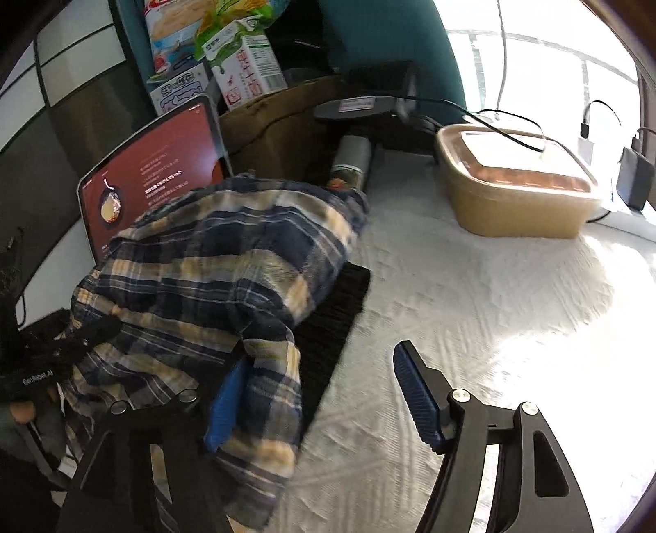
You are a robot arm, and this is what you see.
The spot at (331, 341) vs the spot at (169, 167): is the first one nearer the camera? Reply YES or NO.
YES.
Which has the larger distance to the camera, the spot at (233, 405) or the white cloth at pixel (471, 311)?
The white cloth at pixel (471, 311) is more distant.
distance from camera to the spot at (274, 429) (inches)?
Depth: 3.5 in.
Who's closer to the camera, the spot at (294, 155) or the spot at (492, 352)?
The spot at (492, 352), I think.
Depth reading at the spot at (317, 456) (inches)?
4.6 in from the camera.
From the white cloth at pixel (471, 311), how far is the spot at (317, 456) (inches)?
roughly 5.4 in
